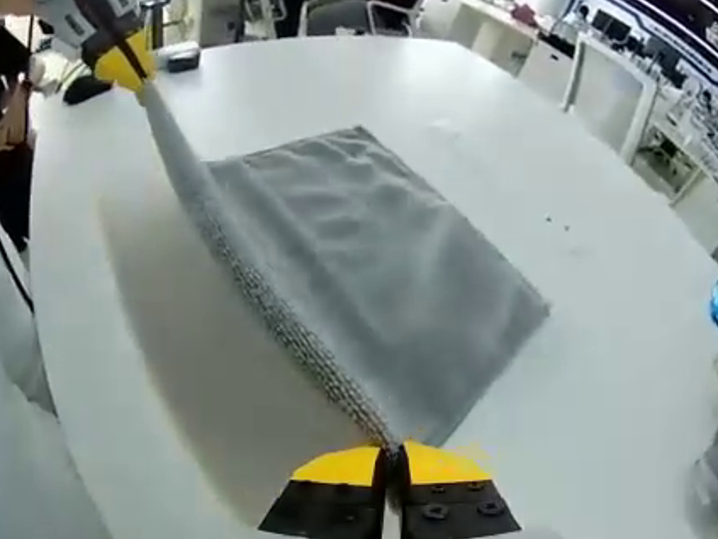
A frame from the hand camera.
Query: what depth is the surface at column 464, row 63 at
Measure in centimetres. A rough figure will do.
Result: Its depth is about 86 cm.
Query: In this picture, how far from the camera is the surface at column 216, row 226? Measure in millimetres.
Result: About 164 mm from the camera.
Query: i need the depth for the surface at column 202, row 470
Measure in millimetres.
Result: Somewhere near 195 mm.
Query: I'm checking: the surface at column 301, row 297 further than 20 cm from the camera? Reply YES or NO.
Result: YES
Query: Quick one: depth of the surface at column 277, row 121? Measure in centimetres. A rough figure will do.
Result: It's 45 cm away.
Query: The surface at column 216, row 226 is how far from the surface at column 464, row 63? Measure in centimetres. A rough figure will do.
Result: roughly 96 cm
